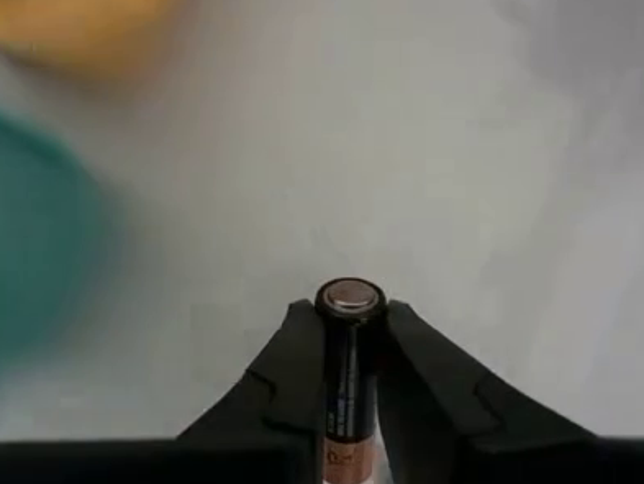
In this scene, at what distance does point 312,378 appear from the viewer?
0.072m

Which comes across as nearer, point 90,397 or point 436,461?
point 436,461

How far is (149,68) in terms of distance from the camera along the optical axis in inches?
8.90

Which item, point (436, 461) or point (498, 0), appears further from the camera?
point (498, 0)

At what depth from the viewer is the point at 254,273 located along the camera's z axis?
0.220 meters

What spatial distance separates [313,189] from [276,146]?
2.4 centimetres

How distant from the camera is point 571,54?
234mm

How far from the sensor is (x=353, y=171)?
0.740 ft

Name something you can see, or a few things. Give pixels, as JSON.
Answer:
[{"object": "copper band", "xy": [348, 461]}]

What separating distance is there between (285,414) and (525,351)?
0.601 ft

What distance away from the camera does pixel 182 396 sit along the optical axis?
0.214m

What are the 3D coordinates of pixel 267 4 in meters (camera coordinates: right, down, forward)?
(-0.024, -0.105, 0.231)

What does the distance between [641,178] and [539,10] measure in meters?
0.085

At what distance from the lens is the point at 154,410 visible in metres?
0.213

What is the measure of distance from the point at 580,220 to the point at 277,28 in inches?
6.05

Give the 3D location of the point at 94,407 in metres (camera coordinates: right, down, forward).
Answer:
(-0.093, 0.067, 0.212)

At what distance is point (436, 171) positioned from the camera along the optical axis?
0.227m

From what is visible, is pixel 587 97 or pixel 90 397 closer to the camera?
pixel 90 397
